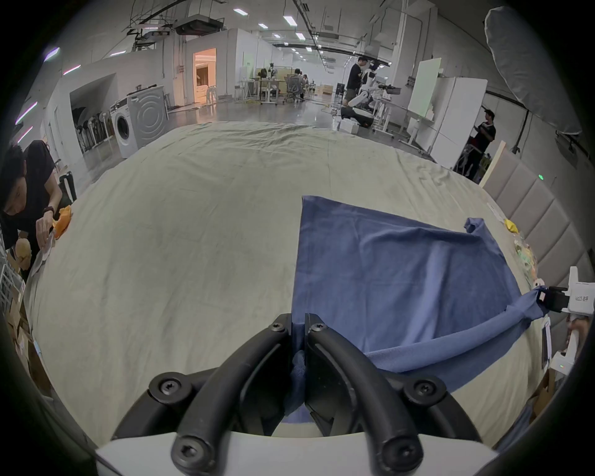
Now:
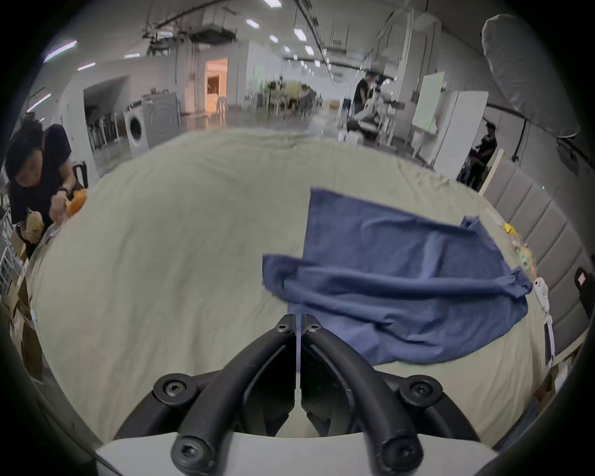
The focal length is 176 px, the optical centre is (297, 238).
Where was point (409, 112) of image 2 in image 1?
[404, 97]
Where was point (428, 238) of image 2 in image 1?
[432, 249]
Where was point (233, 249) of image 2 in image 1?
[218, 281]
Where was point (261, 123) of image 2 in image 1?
[252, 113]
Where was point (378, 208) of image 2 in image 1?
[378, 216]
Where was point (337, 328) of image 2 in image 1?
hidden
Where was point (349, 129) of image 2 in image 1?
[343, 116]
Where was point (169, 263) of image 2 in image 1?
[154, 299]
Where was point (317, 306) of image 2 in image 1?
hidden
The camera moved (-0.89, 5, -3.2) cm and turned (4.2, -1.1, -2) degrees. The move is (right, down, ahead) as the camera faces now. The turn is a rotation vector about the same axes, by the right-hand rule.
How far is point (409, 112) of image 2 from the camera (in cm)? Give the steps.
In image 1: (404, 97)
Lens distortion: too large to triangulate
Estimated depth ≈ 359.6 cm
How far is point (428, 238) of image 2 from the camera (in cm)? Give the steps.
In image 1: (432, 249)
Lens distortion: too large to triangulate
Estimated depth ≈ 29.5 cm
